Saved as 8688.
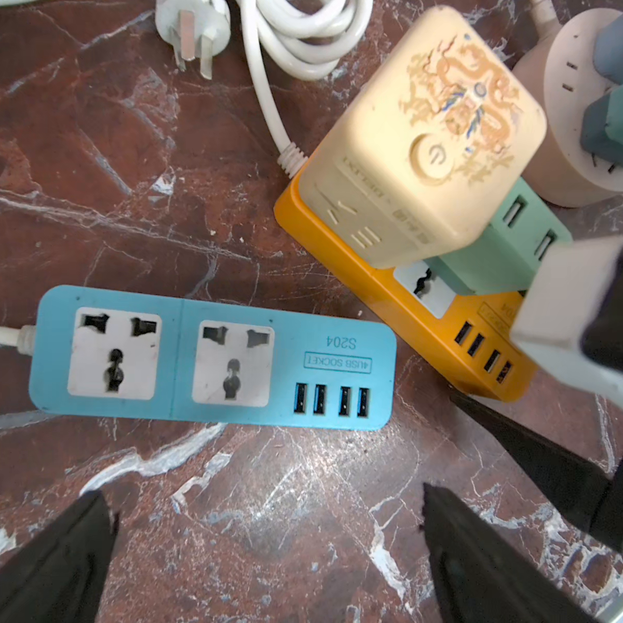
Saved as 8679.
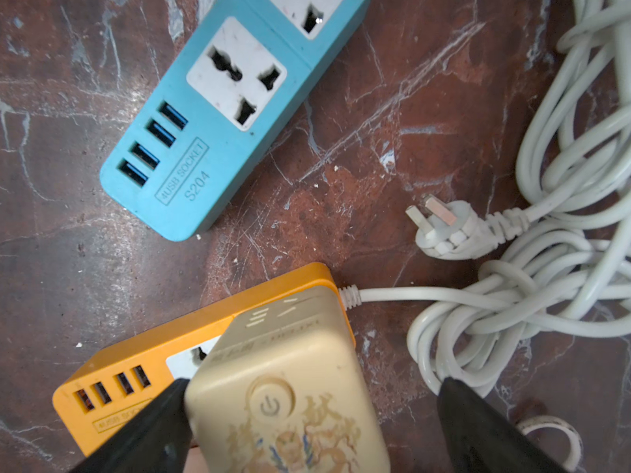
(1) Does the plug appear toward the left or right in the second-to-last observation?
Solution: left
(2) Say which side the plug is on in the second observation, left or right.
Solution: right
